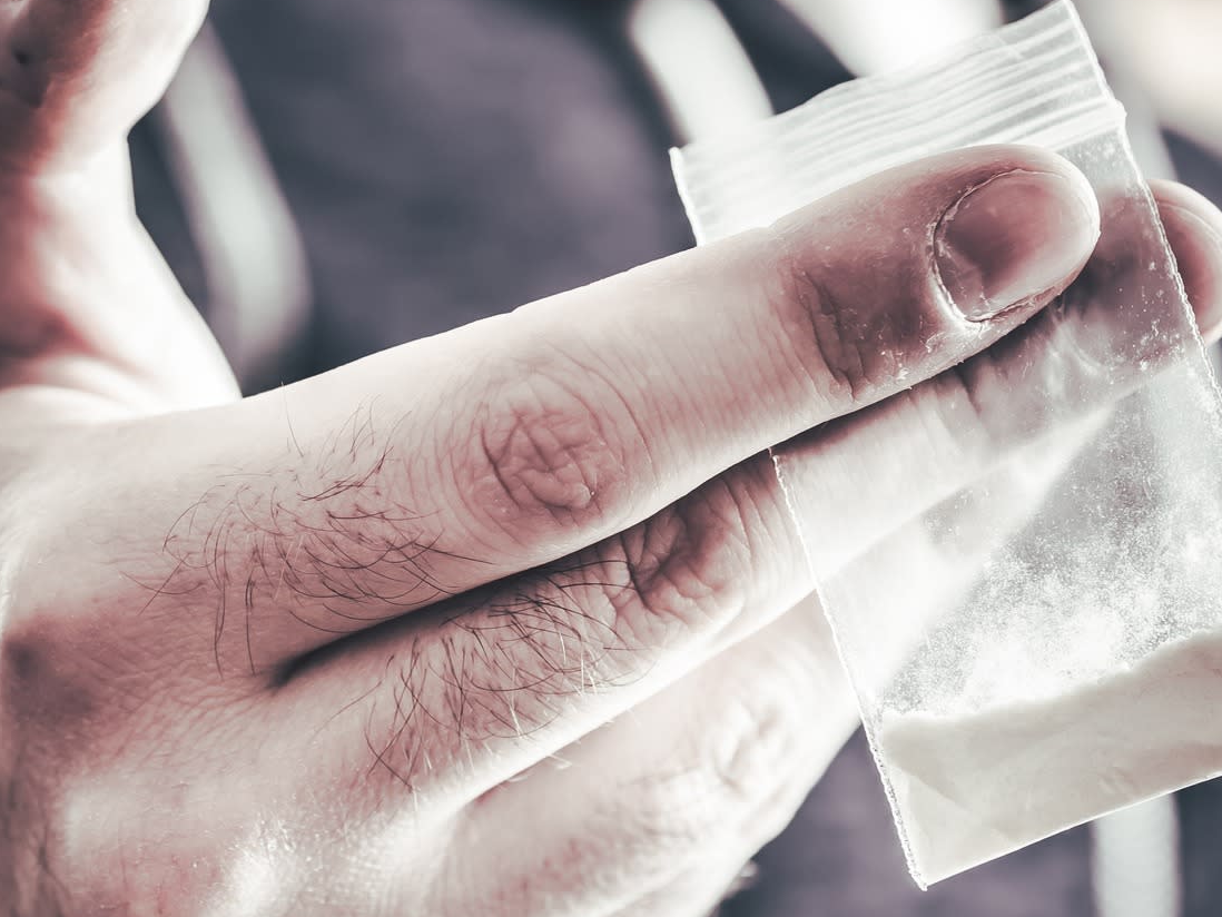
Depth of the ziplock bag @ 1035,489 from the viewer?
135 mm
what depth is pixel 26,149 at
132 mm
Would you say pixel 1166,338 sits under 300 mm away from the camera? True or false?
True
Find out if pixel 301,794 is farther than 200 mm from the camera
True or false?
False
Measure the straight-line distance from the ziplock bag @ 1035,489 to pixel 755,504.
26 mm
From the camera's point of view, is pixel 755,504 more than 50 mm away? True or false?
True
